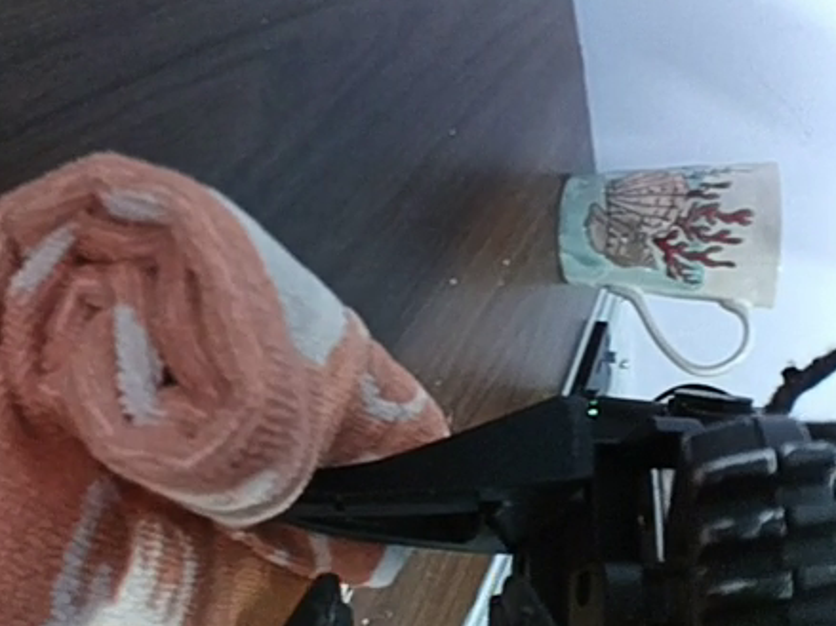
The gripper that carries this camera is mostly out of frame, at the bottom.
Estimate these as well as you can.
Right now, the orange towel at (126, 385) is 2 inches from the gripper tips.
